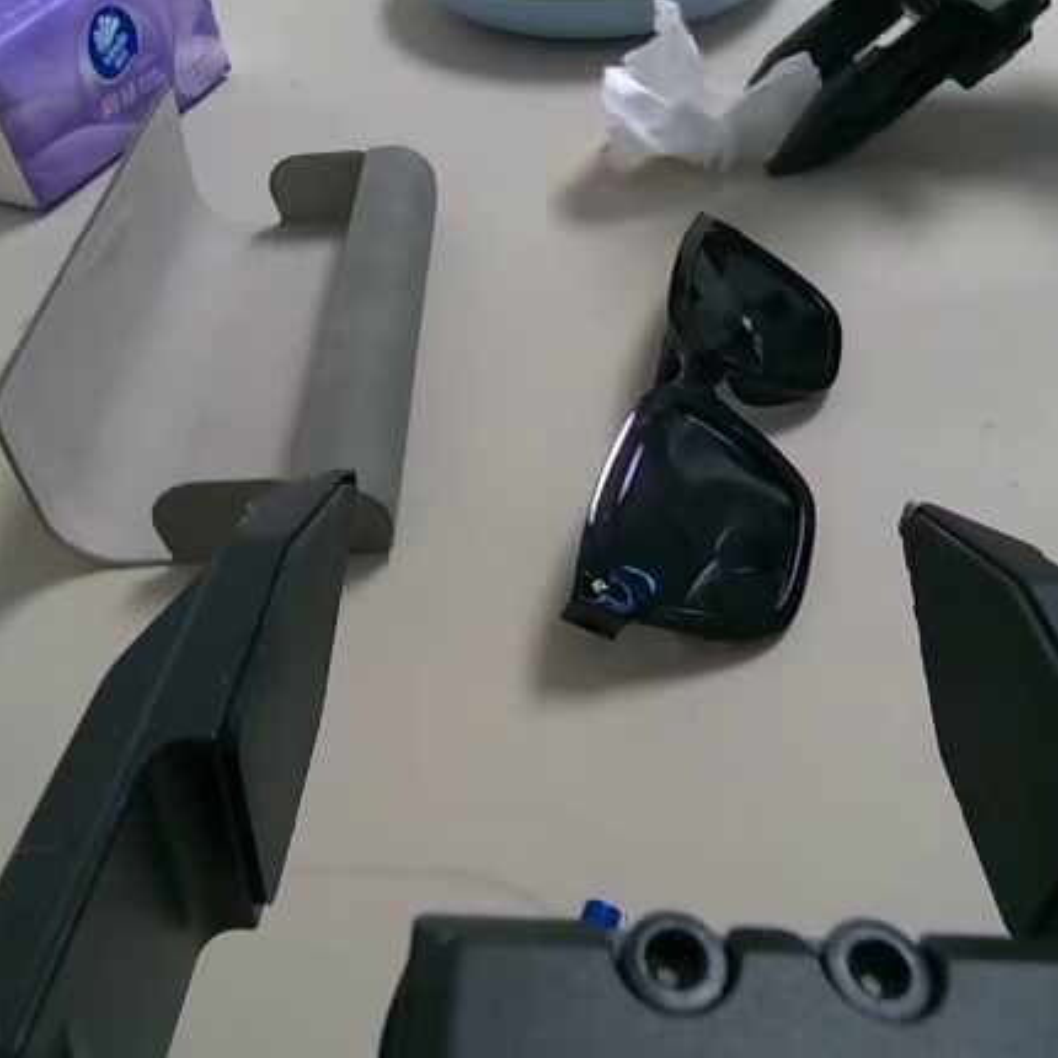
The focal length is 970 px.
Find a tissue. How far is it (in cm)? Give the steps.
Pixel: (670, 111)
Edges: (605, 70), (781, 140)
Apparent size = sqrt((781 - 605)^2 + (140 - 70)^2) = 189 px
True size ≈ 7.1 cm
Distance = focal length * true size / apparent size = 970 * 7.1 / 189 = 36.4 cm
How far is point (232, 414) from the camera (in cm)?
29.0
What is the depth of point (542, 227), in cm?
34.8
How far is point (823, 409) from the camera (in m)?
0.278
